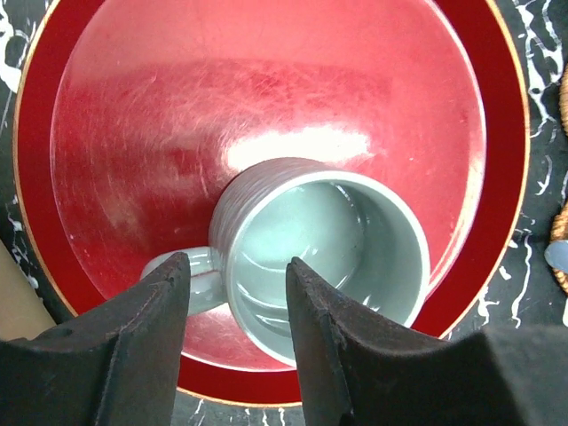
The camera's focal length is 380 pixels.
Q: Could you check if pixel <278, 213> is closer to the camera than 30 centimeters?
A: yes
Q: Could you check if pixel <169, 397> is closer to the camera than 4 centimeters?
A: no
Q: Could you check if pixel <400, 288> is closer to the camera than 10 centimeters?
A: no
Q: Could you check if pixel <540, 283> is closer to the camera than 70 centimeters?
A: yes
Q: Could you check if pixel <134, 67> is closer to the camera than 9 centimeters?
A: no
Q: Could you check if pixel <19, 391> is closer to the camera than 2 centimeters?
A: no
